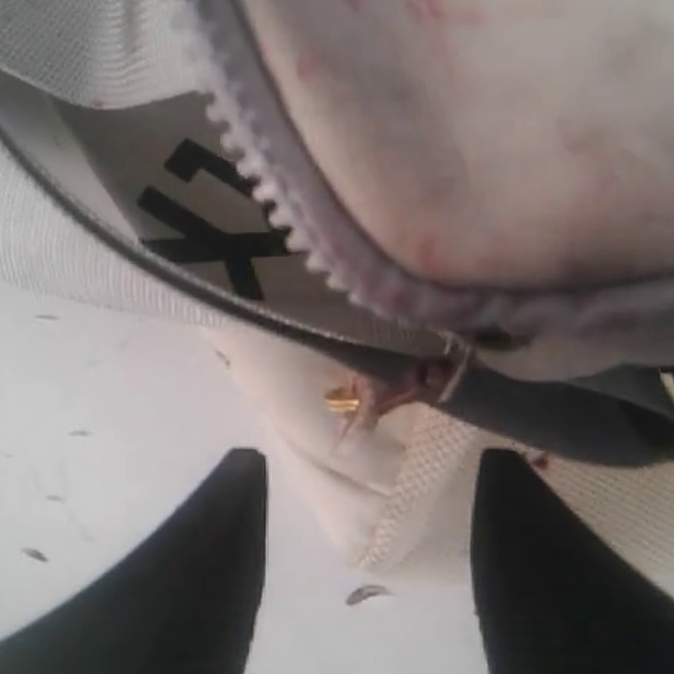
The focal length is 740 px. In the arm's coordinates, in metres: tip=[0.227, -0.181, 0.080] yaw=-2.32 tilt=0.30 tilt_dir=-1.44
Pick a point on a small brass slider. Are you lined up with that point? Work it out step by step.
Small brass slider: pixel (348, 401)
Spot straight below the gripper: (331, 410)
Gap right in the image ≈ 0.004 m
Gap up in the image ≈ 0.002 m
Image right, in the arm's axes = (cos(yaw), sin(yaw)) = (cos(-2.32), sin(-2.32)) = (-0.681, -0.732)
Image up, in the arm's axes = (-sin(yaw), cos(yaw)) = (0.732, -0.681)
Move = gap right × image right + gap up × image up = 0.004 × (-0.681, -0.732) + 0.002 × (0.732, -0.681) = (-0.001, -0.004) m
Target = tip + move = (0.227, -0.181) + (-0.001, -0.004) = (0.226, -0.185) m
Length of the move = √((-0.001)² + (-0.004)²) = 0.004 m
Lined up (within 0.02 m)? 0.004 < 0.02, so yes
